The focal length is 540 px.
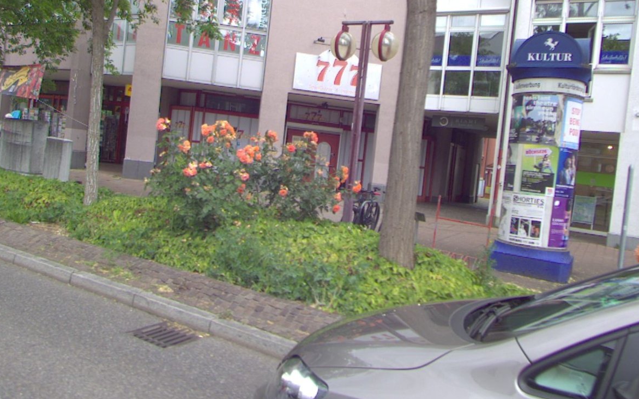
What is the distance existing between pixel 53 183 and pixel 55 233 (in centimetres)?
258

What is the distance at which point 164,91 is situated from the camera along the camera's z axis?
20.3 meters

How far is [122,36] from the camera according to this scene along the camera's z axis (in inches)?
687

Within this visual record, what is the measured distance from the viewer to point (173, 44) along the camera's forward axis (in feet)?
56.2

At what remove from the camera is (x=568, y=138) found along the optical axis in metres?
9.42

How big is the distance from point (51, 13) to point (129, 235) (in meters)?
7.39

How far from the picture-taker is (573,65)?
911 cm

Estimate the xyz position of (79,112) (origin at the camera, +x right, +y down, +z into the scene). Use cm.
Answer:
(-825, -288, 1811)

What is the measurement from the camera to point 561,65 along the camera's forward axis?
30.1 ft

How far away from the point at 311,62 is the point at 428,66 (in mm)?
12344

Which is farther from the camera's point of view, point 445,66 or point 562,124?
point 445,66

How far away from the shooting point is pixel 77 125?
713 inches

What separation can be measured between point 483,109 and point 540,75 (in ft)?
26.9

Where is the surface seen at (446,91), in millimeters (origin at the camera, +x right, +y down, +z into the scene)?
(4382, -3579, 18510)

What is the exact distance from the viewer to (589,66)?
9.05 meters

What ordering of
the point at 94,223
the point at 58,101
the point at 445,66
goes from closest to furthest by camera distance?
the point at 94,223 < the point at 445,66 < the point at 58,101

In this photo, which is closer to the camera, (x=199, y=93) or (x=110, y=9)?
(x=110, y=9)

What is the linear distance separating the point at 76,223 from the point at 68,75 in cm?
1458

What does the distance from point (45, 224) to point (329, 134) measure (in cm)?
1456

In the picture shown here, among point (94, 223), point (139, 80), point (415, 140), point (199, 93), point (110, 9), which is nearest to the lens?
point (415, 140)

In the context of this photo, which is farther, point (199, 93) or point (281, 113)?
point (199, 93)

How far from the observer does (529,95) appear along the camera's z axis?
9.56 m

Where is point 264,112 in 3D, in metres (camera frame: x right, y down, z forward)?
(-1.86, -2.80, 17.77)
